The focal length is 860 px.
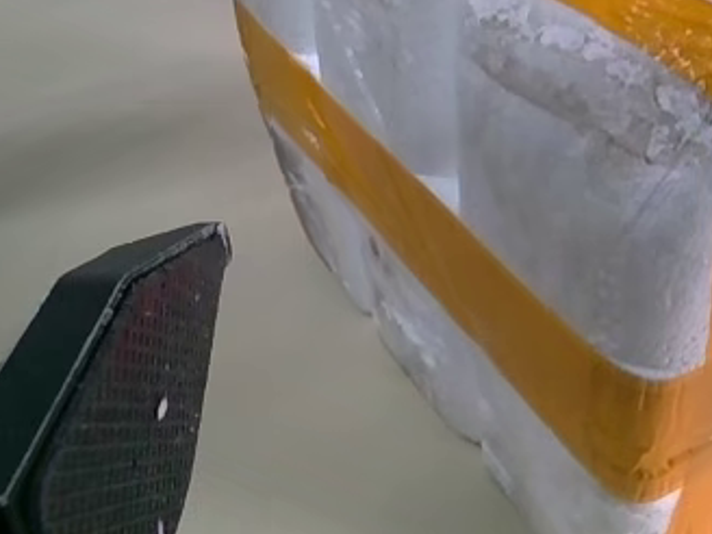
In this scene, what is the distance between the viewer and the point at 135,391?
0.252 feet

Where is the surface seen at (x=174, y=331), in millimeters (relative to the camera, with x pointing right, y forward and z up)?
(-18, 85, -6)

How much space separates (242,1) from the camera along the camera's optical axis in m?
0.285

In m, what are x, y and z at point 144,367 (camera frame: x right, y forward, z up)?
(-0.019, 0.078, -0.009)

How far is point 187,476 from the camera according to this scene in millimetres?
89

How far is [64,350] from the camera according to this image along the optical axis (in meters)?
0.070

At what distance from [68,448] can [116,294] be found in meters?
0.015

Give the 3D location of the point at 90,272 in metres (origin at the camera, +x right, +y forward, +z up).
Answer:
(-0.024, 0.080, 0.000)

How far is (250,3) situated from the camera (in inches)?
11.06

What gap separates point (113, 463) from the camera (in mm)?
72

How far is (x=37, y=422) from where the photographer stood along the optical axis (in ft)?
0.209

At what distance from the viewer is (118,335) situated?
0.073m

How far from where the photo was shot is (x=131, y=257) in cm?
8.3
